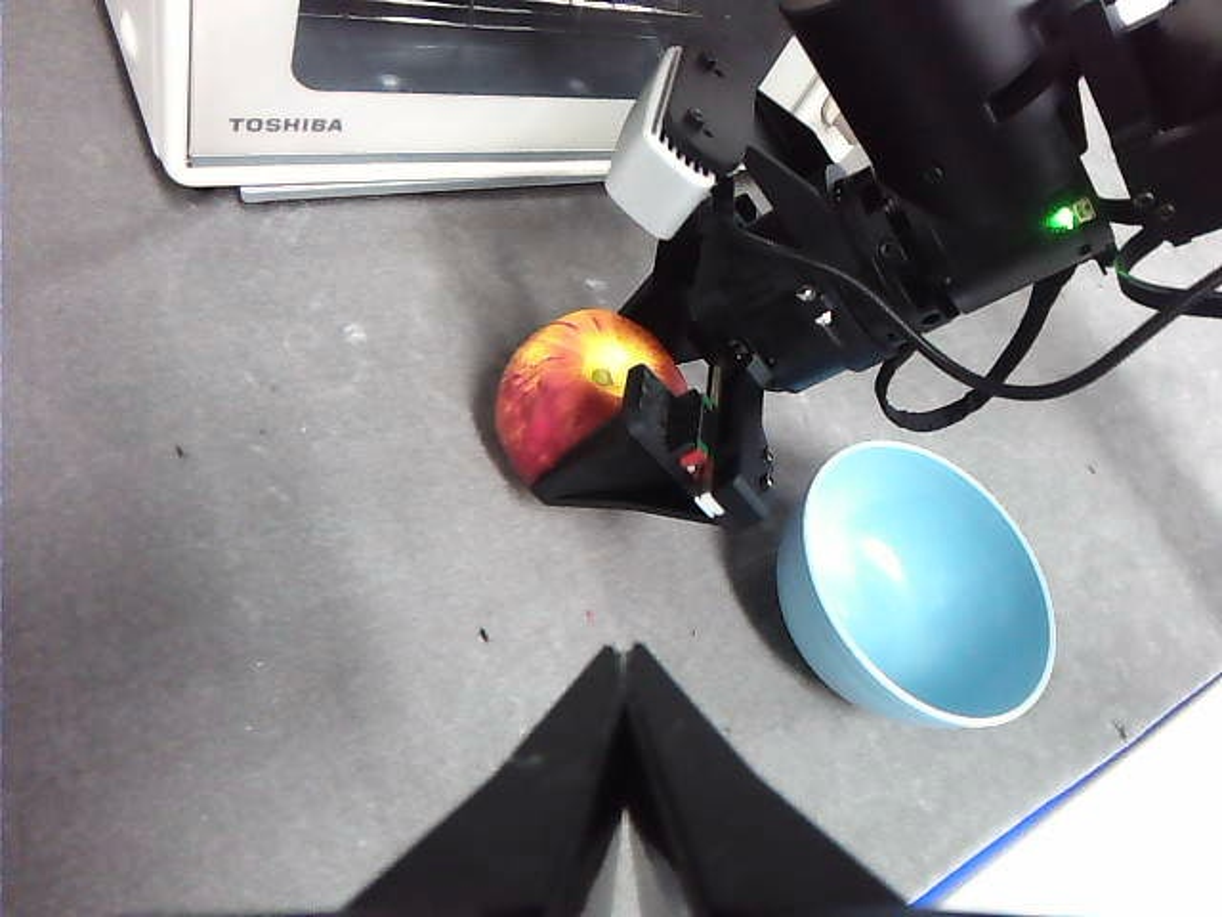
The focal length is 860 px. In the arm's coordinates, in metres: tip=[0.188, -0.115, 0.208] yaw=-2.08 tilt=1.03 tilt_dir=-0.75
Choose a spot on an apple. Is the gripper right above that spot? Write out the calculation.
Apple: at (573, 373)
Spot straight below the gripper: (403, 898)
Gap right in the picture ~ 0.026 m
Gap up in the picture ~ 0.163 m
Picture right, in the arm's axes = (cos(yaw), sin(yaw)) = (cos(-2.08), sin(-2.08)) = (-0.487, -0.873)
Picture up, in the arm's axes = (-sin(yaw), cos(yaw)) = (0.873, -0.487)
Move = gap right * picture right + gap up * picture up = 0.026 * (-0.487, -0.873) + 0.163 * (0.873, -0.487) = (0.130, -0.102) m
Goal = tip + move = (0.188, -0.115) + (0.130, -0.102) = (0.318, -0.217) m
Length of the move = sqrt(0.130**2 + (-0.102)**2) = 0.165 m
Lined up (within 0.02 m)? 0.165 >= 0.02, so no
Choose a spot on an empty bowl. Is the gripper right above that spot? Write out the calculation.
Empty bowl: at (917, 583)
Spot straight below the gripper: (403, 898)
Gap right in the picture ~ 0.215 m
Gap up in the picture ~ 0.141 m
Picture right, in the arm's axes = (cos(yaw), sin(yaw)) = (cos(-2.08), sin(-2.08)) = (-0.487, -0.873)
Picture up, in the arm's axes = (-sin(yaw), cos(yaw)) = (0.873, -0.487)
Move = gap right * picture right + gap up * picture up = 0.215 * (-0.487, -0.873) + 0.141 * (0.873, -0.487) = (0.018, -0.256) m
Goal = tip + move = (0.188, -0.115) + (0.018, -0.256) = (0.206, -0.371) m
Length of the move = sqrt(0.018**2 + (-0.256)**2) = 0.257 m
Lined up (within 0.02 m)? 0.257 >= 0.02, so no
